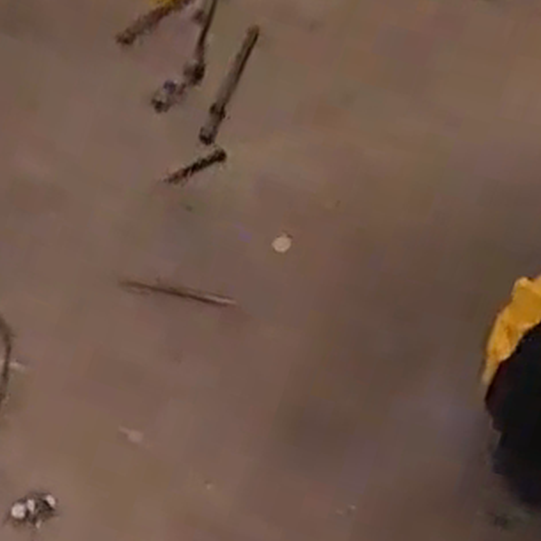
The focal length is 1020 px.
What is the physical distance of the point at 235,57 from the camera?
4.677ft

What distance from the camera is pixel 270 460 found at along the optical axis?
1138 mm

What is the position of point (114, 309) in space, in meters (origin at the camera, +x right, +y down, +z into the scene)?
(-0.184, 0.045, 1.200)

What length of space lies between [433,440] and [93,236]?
1.536ft

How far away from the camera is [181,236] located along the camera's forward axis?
128.1 cm

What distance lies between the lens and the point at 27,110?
1322mm

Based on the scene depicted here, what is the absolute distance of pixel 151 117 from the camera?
134.7cm

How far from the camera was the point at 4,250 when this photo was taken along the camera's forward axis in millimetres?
1198

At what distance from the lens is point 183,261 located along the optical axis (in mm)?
1261

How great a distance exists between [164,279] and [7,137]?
27.4 centimetres

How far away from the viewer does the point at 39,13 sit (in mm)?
1407

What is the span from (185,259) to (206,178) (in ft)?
0.411

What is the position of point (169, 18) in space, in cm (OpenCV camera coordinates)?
(-14.1, -33.9, 144.3)

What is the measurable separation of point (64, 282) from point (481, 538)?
547 millimetres

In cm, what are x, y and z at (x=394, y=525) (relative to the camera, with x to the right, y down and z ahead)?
(13.2, 27.2, 108.8)

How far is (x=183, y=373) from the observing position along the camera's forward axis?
1.179 m
